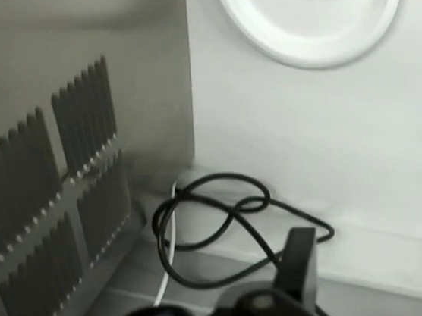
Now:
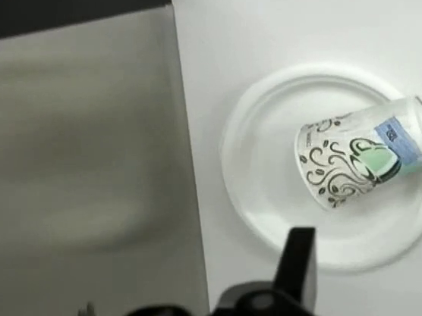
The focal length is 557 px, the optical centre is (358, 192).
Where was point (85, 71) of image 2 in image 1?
out of view
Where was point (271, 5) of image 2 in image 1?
out of view
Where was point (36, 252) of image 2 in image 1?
[62, 2]
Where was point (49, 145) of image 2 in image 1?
out of view
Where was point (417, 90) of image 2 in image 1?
out of view
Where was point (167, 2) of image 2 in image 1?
out of view
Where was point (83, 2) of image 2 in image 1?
out of view
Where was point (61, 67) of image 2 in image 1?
out of view
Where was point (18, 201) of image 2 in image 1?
out of view
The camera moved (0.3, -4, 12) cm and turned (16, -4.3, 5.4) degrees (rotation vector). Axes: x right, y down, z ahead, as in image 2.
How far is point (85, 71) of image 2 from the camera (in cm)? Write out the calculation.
In image 1: out of view, so can't triangulate
Depth by eye ≈ 41.6 cm
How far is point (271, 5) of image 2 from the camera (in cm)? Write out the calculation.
In image 1: out of view, so can't triangulate
Depth by eye ≈ 52.8 cm
